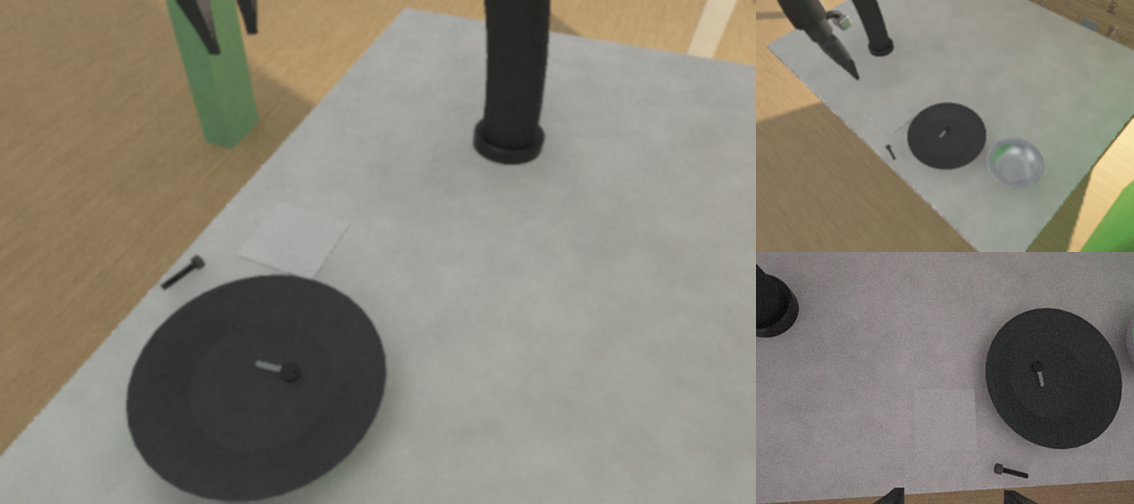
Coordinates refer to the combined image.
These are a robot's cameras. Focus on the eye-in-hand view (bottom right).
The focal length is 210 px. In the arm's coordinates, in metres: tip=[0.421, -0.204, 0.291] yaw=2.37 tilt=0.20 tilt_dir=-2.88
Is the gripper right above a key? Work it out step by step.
Key: pixel (1038, 370)
Going straight down, the gripper lands at: (926, 453)
Gap right in the image ≈ 0.174 m
Gap up in the image ≈ 0.133 m
Image right, in the arm's axes = (cos(yaw), sin(yaw)) = (cos(2.37), sin(2.37)) = (-0.717, 0.697)
Image up, in the arm's axes = (-sin(yaw), cos(yaw)) = (-0.697, -0.717)
Move = gap right × image right + gap up × image up = 0.174 × (-0.717, 0.697) + 0.133 × (-0.697, -0.717) = (-0.217, 0.026) m
Target = tip + move = (0.421, -0.204) + (-0.217, 0.026) = (0.204, -0.178) m
Distance to move = √((-0.217)² + 0.026²) = 0.219 m
Lined up (within 0.02 m)? 0.219 ≥ 0.02, so no
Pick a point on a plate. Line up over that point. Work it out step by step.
Plate: pixel (1066, 376)
Going straight down, the gripper lands at: (926, 453)
Gap right in the image ≈ 0.223 m
Gap up in the image ≈ 0.126 m
Image right, in the arm's axes = (cos(yaw), sin(yaw)) = (cos(2.37), sin(2.37)) = (-0.717, 0.697)
Image up, in the arm's axes = (-sin(yaw), cos(yaw)) = (-0.697, -0.717)
Move = gap right × image right + gap up × image up = 0.223 × (-0.717, 0.697) + 0.126 × (-0.697, -0.717) = (-0.248, 0.065) m
Target = tip + move = (0.421, -0.204) + (-0.248, 0.065) = (0.173, -0.139) m
Distance to move = √((-0.248)² + 0.065²) = 0.256 m
Lined up before the move (within 0.02 m)? 0.256 ≥ 0.02, so no
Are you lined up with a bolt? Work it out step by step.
Bolt: pixel (1008, 471)
Going straight down, the gripper lands at: (926, 453)
Gap right in the image ≈ 0.117 m
Gap up in the image ≈ -0.021 m
Image right, in the arm's axes = (cos(yaw), sin(yaw)) = (cos(2.37), sin(2.37)) = (-0.717, 0.697)
Image up, in the arm's axes = (-sin(yaw), cos(yaw)) = (-0.697, -0.717)
Move = gap right × image right + gap up × image up = 0.117 × (-0.717, 0.697) + (-0.021) × (-0.697, -0.717) = (-0.069, 0.097) m
Target = tip + move = (0.421, -0.204) + (-0.069, 0.097) = (0.352, -0.107) m
Distance to move = √((-0.069)² + 0.097²) = 0.119 m
Lined up (within 0.02 m)? 0.119 ≥ 0.02, so no
